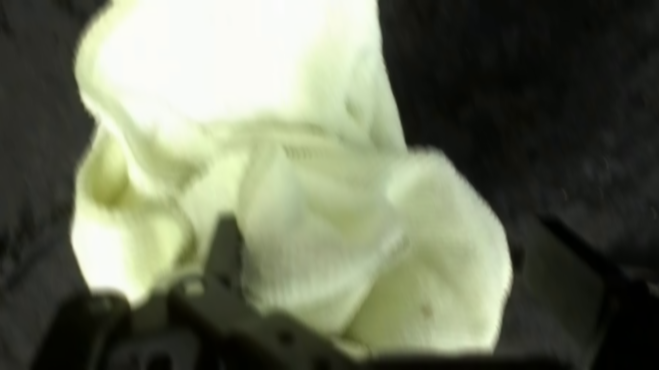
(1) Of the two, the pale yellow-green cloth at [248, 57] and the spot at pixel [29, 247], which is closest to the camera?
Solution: The pale yellow-green cloth at [248, 57]
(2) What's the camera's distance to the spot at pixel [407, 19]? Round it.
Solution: 19 centimetres
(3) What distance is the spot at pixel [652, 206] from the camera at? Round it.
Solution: 23 centimetres
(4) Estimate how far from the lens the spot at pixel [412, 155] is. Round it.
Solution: 17 centimetres
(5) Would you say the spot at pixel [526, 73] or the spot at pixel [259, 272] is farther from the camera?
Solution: The spot at pixel [526, 73]
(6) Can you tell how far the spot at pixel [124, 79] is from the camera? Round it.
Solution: 15 centimetres
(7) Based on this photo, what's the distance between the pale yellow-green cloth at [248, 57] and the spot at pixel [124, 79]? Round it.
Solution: 4 centimetres
